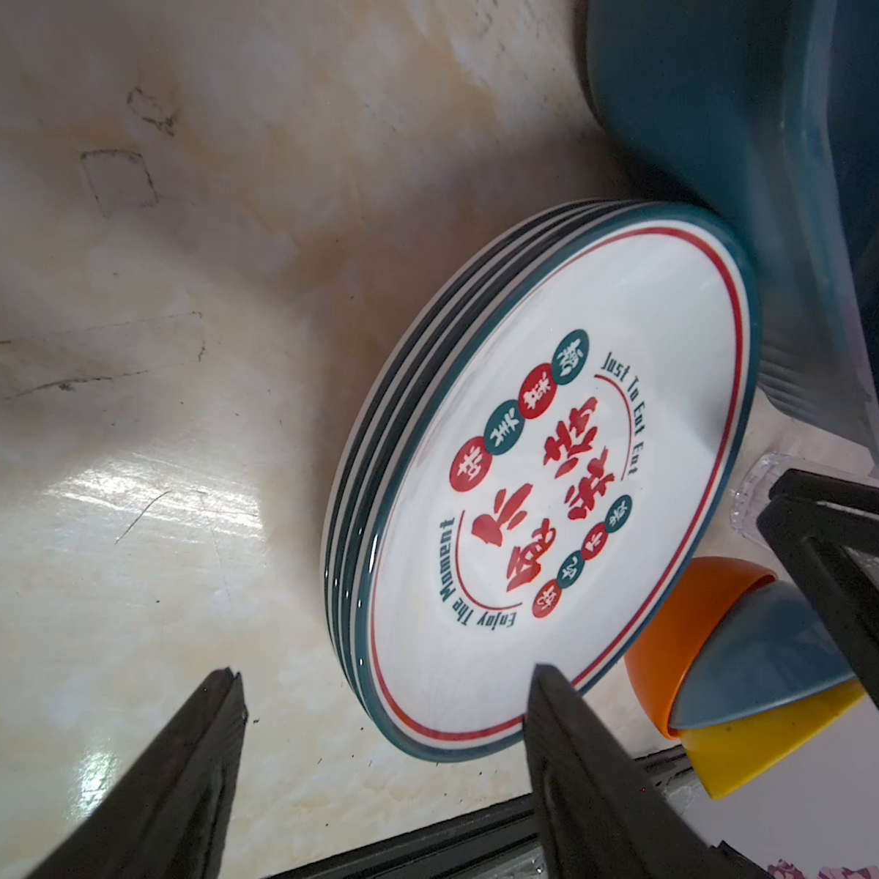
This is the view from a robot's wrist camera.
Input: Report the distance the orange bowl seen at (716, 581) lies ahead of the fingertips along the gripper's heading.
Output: 14.8 cm.
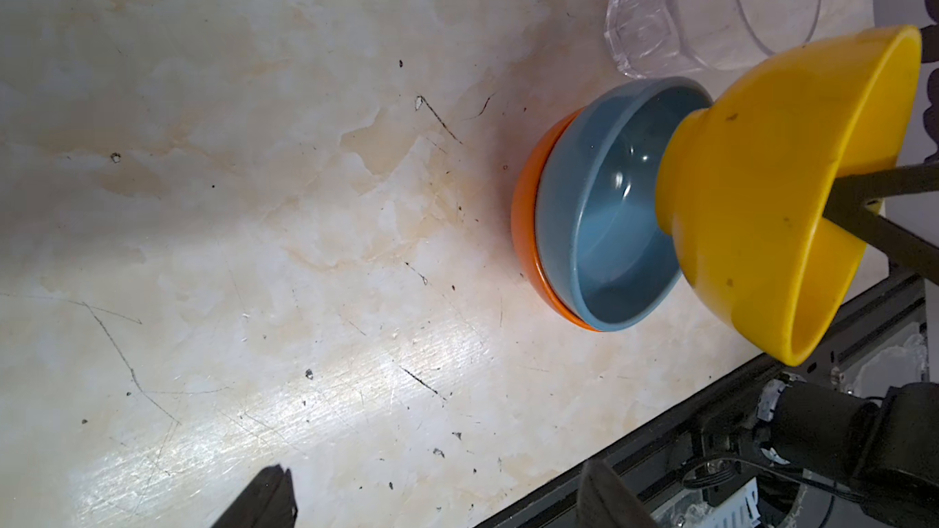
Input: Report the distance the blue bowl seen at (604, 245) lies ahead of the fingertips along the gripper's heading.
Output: 17.2 cm.
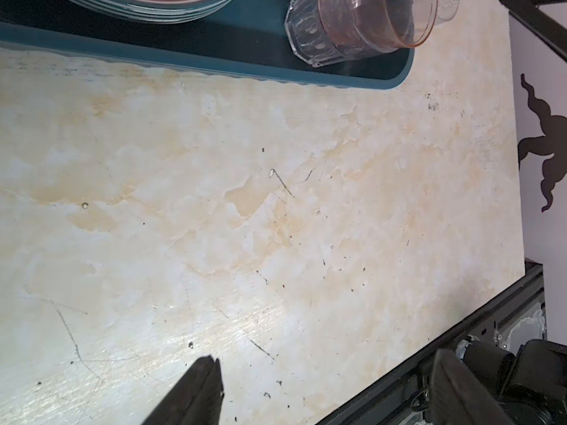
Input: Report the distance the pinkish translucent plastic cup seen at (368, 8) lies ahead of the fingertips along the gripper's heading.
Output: 21.6 cm.
